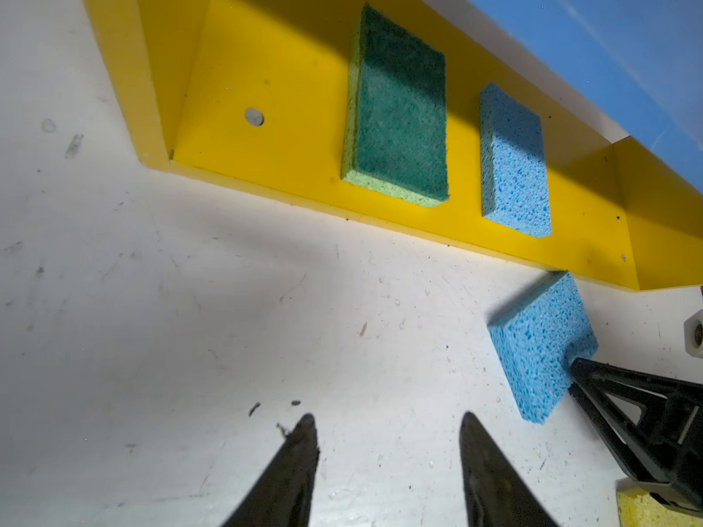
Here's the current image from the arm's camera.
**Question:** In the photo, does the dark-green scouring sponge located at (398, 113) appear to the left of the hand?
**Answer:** No.

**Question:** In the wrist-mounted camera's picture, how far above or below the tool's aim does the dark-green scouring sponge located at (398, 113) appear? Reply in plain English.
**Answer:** 79 millimeters up in the wrist view.

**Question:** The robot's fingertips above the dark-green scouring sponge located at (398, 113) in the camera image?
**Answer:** No.

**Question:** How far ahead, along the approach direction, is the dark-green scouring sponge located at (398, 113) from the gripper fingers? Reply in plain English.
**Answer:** 147 millimeters from the fingertips.

